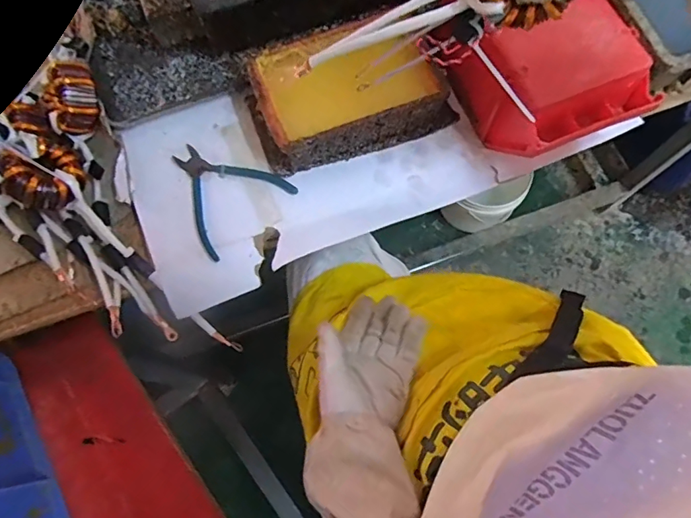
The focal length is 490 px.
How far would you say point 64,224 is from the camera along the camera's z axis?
563 mm

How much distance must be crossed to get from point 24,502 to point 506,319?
0.534 metres

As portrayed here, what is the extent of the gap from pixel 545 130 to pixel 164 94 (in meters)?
0.460

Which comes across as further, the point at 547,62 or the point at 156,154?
the point at 156,154

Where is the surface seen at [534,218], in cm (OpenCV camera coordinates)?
(47.9, -10.3, 124.0)

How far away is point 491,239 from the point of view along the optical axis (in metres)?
1.252

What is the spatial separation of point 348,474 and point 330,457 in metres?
0.026

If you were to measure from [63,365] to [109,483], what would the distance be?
14.9 cm

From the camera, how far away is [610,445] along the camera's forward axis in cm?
24.6

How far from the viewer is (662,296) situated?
4.420 ft

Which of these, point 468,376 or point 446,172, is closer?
point 468,376

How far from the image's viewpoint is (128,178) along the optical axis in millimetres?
571

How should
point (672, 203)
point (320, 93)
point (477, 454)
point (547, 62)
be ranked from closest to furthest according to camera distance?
1. point (477, 454)
2. point (547, 62)
3. point (320, 93)
4. point (672, 203)

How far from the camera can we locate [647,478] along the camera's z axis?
223 mm

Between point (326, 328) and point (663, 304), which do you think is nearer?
point (326, 328)

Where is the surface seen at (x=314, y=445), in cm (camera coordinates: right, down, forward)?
(-2.8, 17.1, 44.8)

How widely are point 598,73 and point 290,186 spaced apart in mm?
345

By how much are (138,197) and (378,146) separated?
0.953ft

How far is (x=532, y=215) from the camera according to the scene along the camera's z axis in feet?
4.059

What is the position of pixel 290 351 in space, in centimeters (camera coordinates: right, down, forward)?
(-6.5, 11.1, 58.8)

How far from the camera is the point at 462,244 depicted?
1.242 m

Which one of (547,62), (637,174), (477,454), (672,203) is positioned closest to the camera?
(477,454)

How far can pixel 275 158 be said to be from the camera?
0.586 meters
